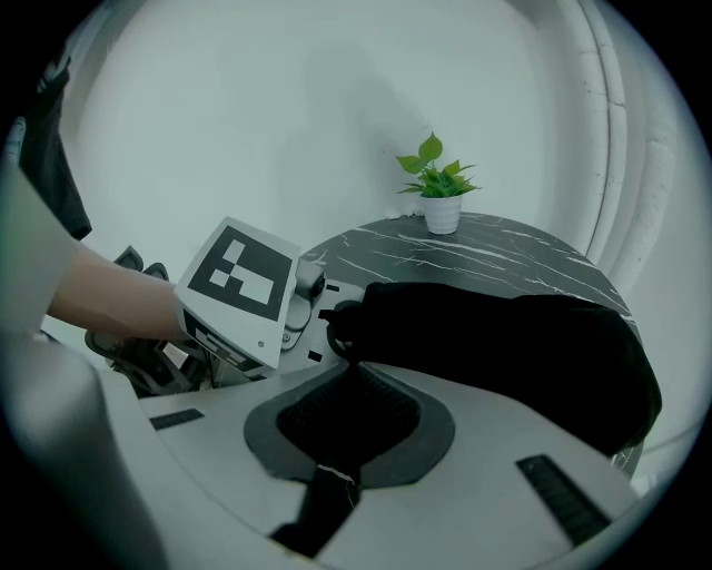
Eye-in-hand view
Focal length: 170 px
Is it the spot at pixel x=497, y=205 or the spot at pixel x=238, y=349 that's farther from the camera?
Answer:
spot at pixel x=497, y=205
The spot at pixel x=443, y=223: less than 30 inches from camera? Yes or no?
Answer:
Yes
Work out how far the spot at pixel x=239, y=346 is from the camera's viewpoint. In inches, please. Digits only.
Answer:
3
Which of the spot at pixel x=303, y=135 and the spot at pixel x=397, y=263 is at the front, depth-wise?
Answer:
spot at pixel x=397, y=263
